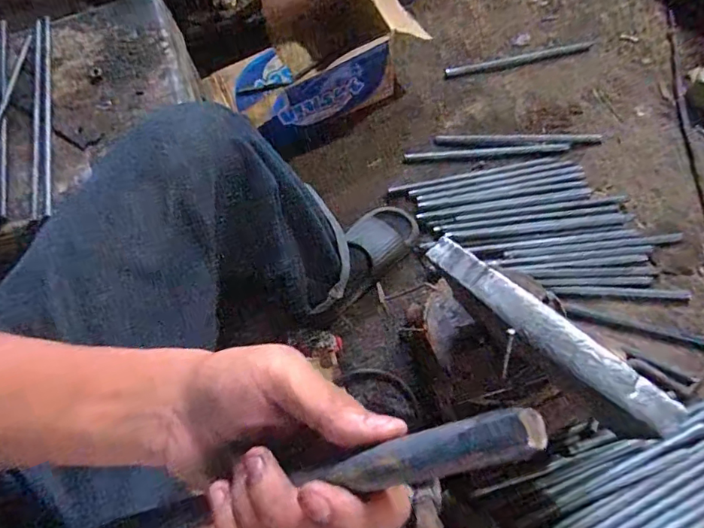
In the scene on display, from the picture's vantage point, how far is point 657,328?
0.862m

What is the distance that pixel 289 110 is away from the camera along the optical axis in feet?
3.039

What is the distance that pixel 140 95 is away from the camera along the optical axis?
0.633m

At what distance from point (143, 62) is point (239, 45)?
514mm

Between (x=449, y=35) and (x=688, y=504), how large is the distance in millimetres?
973

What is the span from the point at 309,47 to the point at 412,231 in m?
0.484

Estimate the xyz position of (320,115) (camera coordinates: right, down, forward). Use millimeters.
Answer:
(-64, -296, 990)

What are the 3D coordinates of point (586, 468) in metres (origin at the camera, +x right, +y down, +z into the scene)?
(0.360, 0.314, 0.763)

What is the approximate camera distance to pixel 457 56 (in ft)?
3.543

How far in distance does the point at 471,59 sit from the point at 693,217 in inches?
21.49

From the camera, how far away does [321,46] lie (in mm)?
1061

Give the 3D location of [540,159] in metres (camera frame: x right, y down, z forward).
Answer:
(0.380, -0.210, 1.001)

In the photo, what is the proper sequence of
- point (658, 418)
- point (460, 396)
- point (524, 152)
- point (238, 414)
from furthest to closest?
point (524, 152) → point (460, 396) → point (658, 418) → point (238, 414)

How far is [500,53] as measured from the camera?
3.587ft

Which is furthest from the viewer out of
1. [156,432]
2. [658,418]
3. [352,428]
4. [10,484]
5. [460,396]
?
[460,396]

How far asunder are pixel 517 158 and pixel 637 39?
423 millimetres

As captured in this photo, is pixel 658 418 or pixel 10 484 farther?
pixel 658 418

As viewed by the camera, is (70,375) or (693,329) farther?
(693,329)

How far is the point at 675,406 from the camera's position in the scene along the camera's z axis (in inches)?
19.05

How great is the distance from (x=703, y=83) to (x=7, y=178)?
1241 mm

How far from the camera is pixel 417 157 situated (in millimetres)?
1000

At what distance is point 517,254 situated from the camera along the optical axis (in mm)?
903

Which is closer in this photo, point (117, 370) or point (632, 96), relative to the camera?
point (117, 370)
